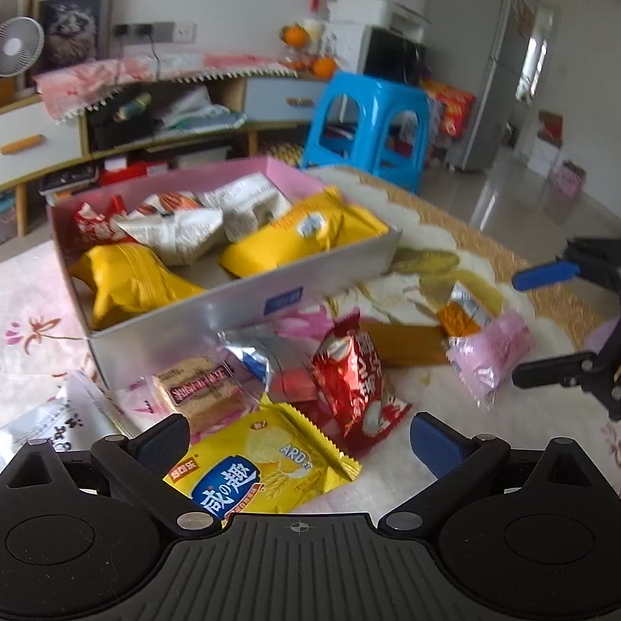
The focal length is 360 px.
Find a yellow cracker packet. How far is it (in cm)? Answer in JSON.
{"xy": [320, 223], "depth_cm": 25.1}
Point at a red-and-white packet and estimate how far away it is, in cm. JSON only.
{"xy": [347, 371], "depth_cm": 18.4}
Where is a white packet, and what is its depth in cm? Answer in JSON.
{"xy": [81, 414], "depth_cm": 15.9}
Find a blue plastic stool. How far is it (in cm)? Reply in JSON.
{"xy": [381, 100], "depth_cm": 90.3}
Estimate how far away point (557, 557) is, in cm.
4.1
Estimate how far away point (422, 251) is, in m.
0.350
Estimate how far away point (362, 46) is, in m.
1.058
